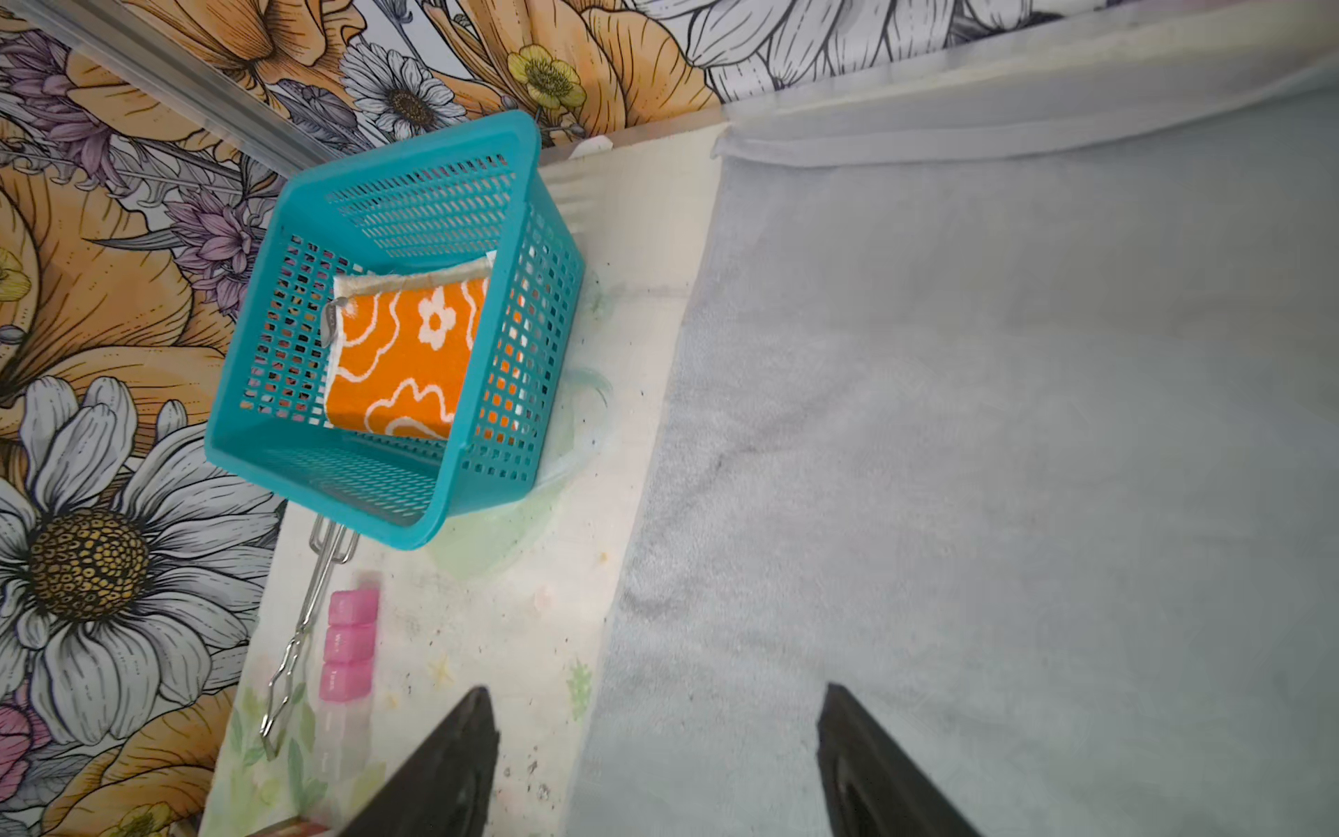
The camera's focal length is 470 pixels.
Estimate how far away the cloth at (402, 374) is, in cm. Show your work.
Physical size ≈ 12.6 cm
Opposite edges: (396, 435), (412, 286)
Apparent size = √((412 - 396)² + (435 - 286)²) = 150 px
Depth = focal length × physical size / apparent size = 470 × 12.6 / 150 = 39.5 cm
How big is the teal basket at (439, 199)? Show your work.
Physical size ≈ 26.0 cm
Opposite edges: (350, 527), (462, 125)
Apparent size = √((462 - 350)² + (527 - 125)²) = 417 px
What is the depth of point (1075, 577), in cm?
20.8
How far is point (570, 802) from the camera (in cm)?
30.4
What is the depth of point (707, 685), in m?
0.276
